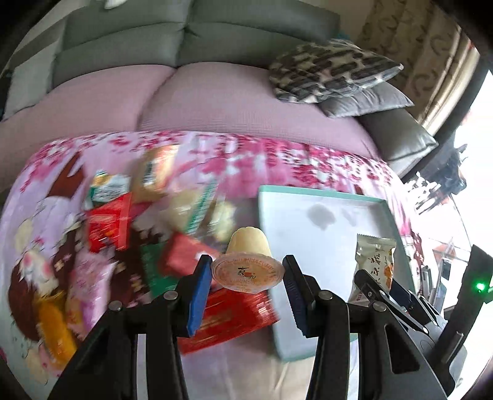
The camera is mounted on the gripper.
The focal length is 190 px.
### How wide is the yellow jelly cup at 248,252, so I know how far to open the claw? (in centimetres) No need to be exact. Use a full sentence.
Side to side, the width of the yellow jelly cup at 248,252 is about 4 cm.

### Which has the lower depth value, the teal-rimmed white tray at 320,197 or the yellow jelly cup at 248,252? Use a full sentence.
Of the two, the teal-rimmed white tray at 320,197 and the yellow jelly cup at 248,252, the one nearest the camera is the yellow jelly cup.

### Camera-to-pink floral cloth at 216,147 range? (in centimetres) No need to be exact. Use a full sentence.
The picture puts the pink floral cloth at 216,147 at a depth of 33 cm.

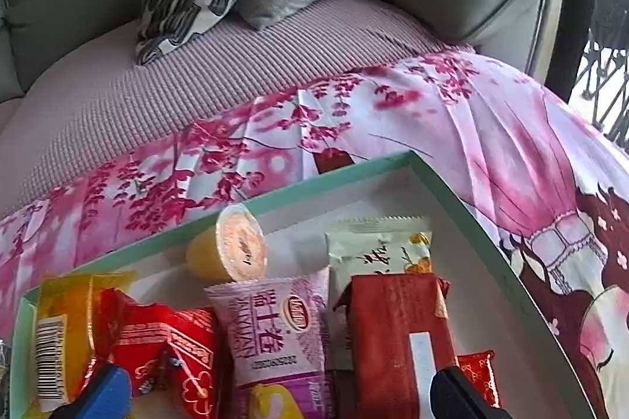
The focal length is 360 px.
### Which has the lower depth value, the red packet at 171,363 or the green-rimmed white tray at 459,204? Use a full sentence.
Of the two, the red packet at 171,363 and the green-rimmed white tray at 459,204, the one nearest the camera is the red packet.

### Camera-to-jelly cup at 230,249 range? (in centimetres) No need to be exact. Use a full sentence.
The picture puts the jelly cup at 230,249 at a depth of 20 cm.

